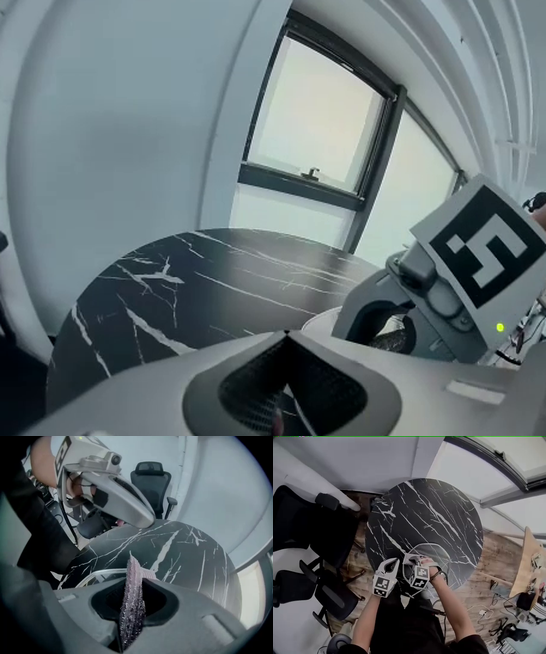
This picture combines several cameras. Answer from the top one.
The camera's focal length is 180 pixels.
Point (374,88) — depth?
93.7 cm.
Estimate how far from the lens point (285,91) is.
84.5 cm.
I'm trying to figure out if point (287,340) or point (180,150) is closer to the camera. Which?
Point (287,340).
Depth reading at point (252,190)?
92.9 cm.
